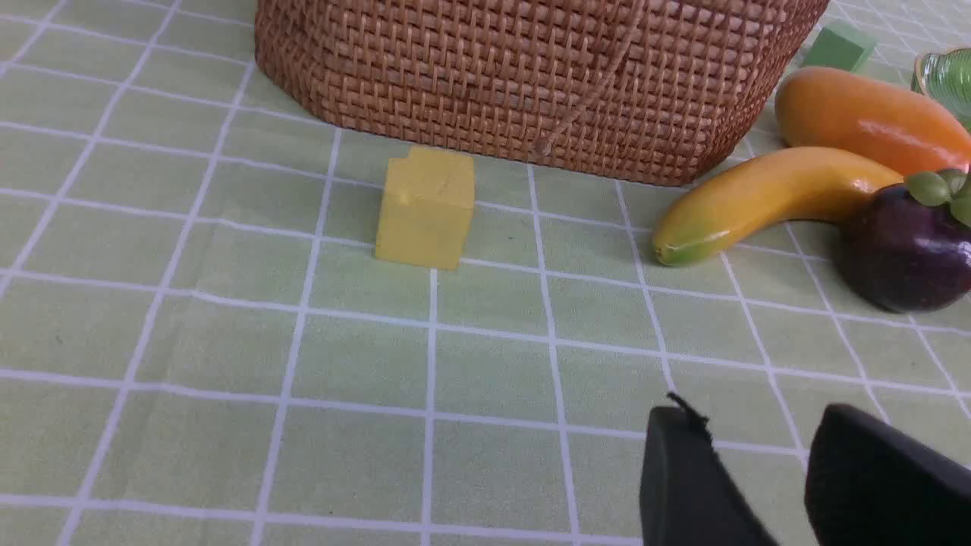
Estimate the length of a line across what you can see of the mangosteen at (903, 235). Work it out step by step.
Actual size ≈ 6.1 cm
Endpoints: (903, 183), (903, 312)
Apparent size = 312 - 183 = 129 px
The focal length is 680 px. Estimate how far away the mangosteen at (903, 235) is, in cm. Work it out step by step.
Distance = focal length · actual size / apparent size = 680 · 6.1 / 129 = 32.2 cm
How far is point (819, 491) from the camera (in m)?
0.110
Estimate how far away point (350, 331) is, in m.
0.251
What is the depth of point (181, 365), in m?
0.221
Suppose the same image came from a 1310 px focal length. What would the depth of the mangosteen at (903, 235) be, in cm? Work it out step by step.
Distance = focal length · actual size / apparent size = 1310 · 6.1 / 129 = 61.9 cm
